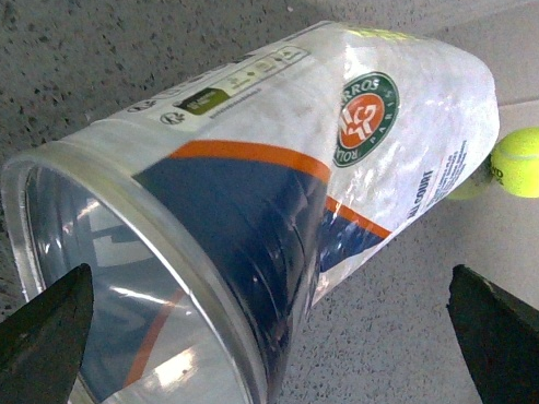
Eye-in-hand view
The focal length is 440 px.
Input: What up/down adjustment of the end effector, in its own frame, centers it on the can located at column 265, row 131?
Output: Up 32 mm
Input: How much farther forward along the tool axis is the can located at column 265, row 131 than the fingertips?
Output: 16 mm
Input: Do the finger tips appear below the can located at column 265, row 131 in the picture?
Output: Yes
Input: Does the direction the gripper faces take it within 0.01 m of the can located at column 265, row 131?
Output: No
